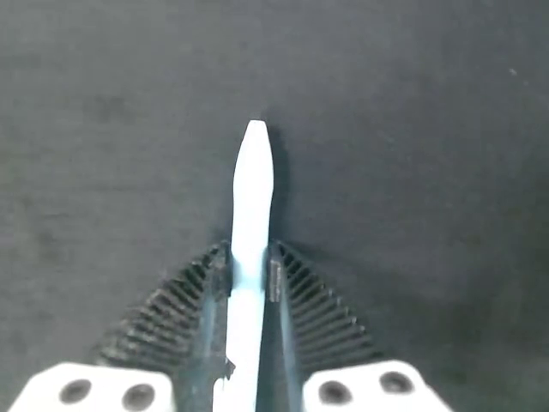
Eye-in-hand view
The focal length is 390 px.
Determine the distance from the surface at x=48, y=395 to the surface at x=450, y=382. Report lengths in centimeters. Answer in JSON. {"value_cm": 12.8}
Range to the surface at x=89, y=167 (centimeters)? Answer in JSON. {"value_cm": 11.9}
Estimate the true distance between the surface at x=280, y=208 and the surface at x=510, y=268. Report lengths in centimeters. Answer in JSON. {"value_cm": 7.7}
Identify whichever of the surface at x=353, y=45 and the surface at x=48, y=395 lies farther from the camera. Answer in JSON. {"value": "surface at x=353, y=45"}
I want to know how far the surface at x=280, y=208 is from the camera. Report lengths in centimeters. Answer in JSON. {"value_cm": 12.1}
